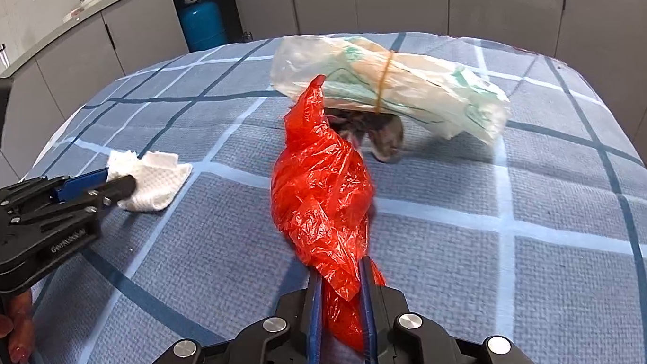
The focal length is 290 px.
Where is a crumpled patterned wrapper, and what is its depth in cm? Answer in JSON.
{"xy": [383, 136], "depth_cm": 18.0}
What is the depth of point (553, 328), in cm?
10.0
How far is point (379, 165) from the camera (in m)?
0.188
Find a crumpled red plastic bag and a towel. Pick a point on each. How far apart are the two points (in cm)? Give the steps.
Crumpled red plastic bag: pixel (322, 188), depth ≈ 12.5 cm
Towel: pixel (156, 188), depth ≈ 18.6 cm
Difference across the image ≈ 12.6 cm
Depth difference = 18.6 - 12.5 = 6.1 cm
Distance = √(difference across the image² + depth difference²) = √(12.6² + 6.1²) = 14.0 cm
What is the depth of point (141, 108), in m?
0.329
